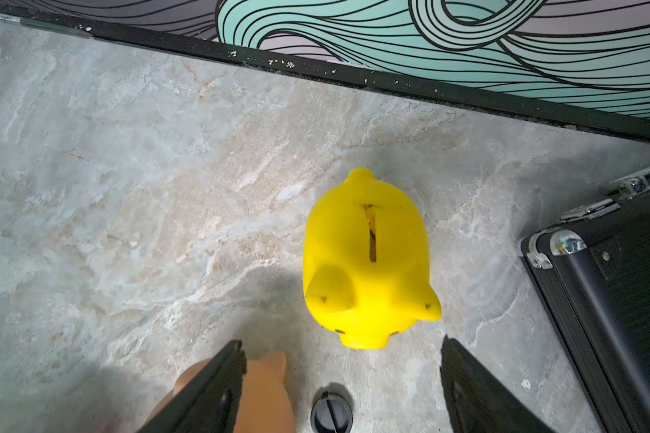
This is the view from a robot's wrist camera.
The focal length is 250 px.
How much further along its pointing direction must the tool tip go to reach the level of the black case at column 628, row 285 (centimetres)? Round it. 9 cm
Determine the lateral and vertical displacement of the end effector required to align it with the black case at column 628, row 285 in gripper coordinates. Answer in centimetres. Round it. 22 cm to the right and 4 cm down
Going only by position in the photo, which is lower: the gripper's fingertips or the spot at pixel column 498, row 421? the spot at pixel column 498, row 421
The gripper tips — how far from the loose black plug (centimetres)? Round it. 18 cm
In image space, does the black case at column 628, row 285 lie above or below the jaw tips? above
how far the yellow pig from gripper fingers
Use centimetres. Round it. 7 cm
